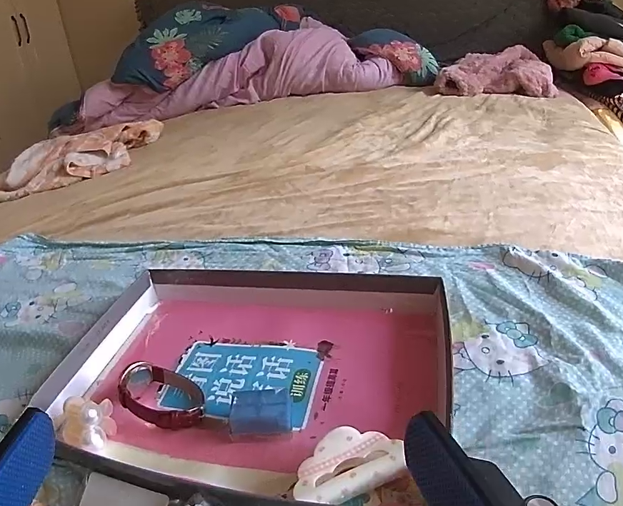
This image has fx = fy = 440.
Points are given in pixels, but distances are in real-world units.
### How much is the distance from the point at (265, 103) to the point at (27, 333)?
1.21m

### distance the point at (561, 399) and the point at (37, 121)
2.93m

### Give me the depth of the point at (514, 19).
1.59m

